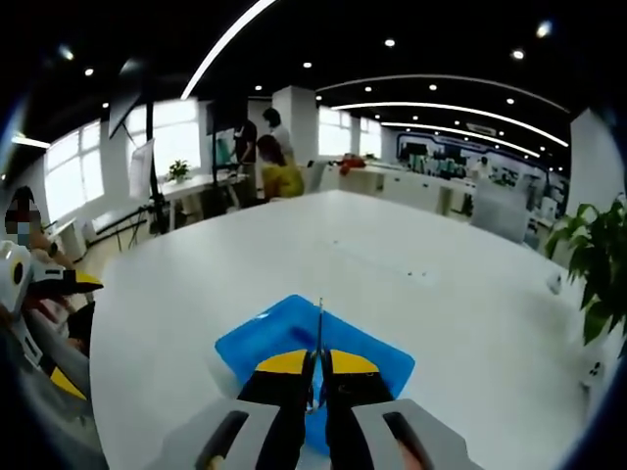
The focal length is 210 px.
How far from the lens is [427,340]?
24.0cm

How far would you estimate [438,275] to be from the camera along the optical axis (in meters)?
0.381

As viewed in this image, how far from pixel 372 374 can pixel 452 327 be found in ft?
0.878

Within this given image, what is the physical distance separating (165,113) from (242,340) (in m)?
4.640

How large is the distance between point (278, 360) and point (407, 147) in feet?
18.647

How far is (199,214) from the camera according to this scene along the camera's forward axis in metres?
2.521

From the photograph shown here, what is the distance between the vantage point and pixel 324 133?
4.807 m

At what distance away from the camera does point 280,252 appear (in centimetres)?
47.2

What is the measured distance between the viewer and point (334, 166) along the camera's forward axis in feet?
9.416

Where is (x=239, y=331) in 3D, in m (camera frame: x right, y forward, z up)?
(-0.081, 0.200, -0.087)

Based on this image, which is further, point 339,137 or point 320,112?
point 339,137

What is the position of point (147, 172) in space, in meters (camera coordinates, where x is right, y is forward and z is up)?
(-0.601, 0.520, 0.279)

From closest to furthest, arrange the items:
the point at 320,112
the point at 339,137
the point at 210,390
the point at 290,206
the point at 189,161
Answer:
1. the point at 210,390
2. the point at 290,206
3. the point at 189,161
4. the point at 320,112
5. the point at 339,137

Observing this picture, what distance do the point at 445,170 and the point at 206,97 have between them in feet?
18.335

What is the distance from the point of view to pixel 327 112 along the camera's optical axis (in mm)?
4629

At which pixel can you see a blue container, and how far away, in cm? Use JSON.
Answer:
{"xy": [269, 338], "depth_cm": 23.7}

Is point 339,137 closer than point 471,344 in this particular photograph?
No

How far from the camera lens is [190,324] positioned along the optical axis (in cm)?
25.9
